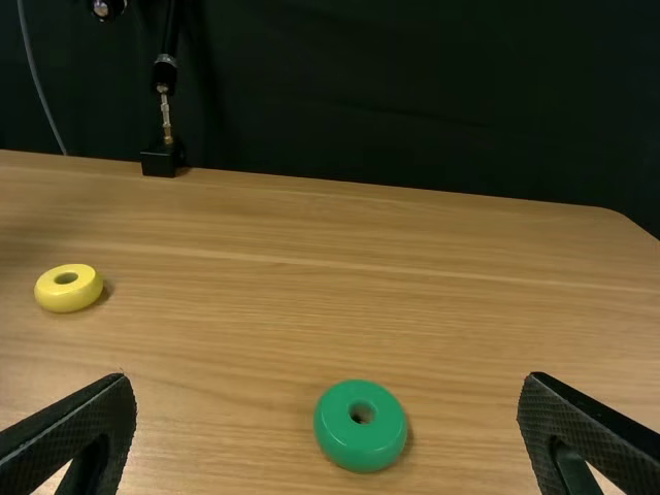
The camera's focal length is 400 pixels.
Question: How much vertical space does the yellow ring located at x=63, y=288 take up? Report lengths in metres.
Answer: 0.020 meters.

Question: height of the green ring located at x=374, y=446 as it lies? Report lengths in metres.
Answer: 0.022 meters.

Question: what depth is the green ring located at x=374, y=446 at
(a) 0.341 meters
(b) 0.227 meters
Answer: (b) 0.227 meters

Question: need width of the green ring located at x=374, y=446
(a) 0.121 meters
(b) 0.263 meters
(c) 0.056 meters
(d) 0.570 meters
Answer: (c) 0.056 meters

